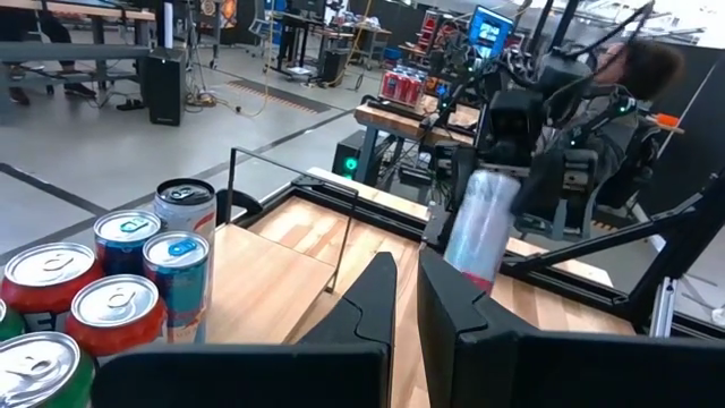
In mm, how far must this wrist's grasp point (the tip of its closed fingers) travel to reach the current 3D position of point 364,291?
35

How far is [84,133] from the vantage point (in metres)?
2.828

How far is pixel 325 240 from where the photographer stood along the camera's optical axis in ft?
2.348

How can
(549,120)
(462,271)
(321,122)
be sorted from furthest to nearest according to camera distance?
(321,122), (549,120), (462,271)

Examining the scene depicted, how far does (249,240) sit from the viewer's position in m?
0.581

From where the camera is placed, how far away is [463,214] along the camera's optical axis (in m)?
0.385

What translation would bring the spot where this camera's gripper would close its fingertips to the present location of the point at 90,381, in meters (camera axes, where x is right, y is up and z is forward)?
(-0.186, -0.092, 0.122)

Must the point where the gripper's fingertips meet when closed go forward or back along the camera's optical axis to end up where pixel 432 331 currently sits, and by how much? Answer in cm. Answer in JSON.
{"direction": "back", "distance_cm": 3.2}

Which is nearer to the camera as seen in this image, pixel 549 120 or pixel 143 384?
pixel 143 384

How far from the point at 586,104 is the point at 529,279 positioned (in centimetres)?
40.7

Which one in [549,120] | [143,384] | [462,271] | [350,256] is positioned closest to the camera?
[143,384]

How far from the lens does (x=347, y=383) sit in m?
0.036

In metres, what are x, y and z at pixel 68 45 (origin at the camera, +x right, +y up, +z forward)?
(-2.233, 1.214, 2.735)

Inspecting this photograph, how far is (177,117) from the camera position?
3389 millimetres

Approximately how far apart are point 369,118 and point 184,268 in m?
1.583

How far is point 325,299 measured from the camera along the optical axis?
0.570 metres

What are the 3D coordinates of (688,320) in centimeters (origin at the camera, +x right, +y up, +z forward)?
(63.9, -22.4, 71.7)

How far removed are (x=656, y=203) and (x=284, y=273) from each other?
3982mm

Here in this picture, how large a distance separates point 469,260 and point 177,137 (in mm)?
3336

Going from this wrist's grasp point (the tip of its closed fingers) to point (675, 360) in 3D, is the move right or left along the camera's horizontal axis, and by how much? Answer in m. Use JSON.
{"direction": "right", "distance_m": 0.020}

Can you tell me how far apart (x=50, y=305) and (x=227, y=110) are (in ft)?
13.723

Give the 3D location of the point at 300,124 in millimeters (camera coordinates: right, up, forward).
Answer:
(-729, 944, 4181)

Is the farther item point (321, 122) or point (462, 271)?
point (321, 122)

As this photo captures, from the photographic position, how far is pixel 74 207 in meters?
2.001

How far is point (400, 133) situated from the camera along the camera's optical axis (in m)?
1.776

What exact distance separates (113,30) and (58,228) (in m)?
2.605
